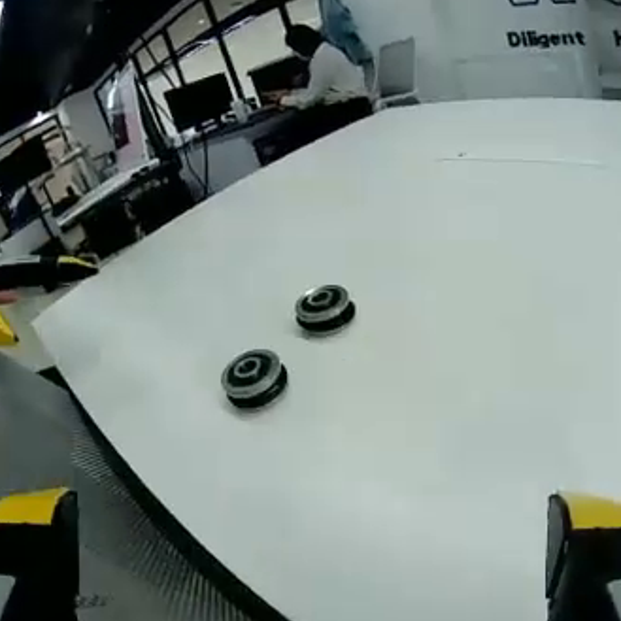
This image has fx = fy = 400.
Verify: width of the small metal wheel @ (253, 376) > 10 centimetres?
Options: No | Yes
No
